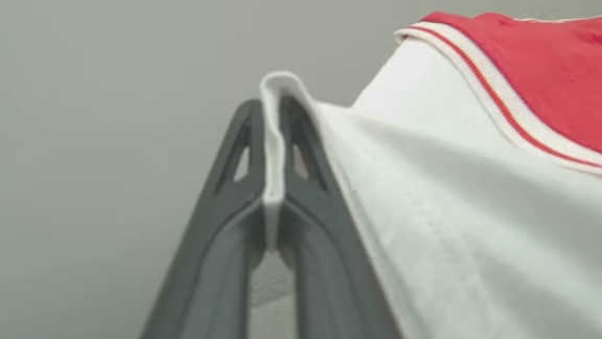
Is it more than 300 millimeters from the camera to the spot at pixel (20, 143)? Yes
Please report the distance between the lens and the spot at pixel (80, 113). (Unit: millimetres) Roughly is fine. 555 millimeters
Which of these two is further from the camera: the spot at pixel (114, 17), the spot at pixel (164, 141)? The spot at pixel (164, 141)
what is distance of the spot at pixel (93, 141) to the camera
(Unit: millimetres) Roughly is fine. 575 millimeters
If I'm looking through this camera, how far away is the spot at pixel (136, 27)? (Unit: millimetres) Roughly is fine. 528 millimeters
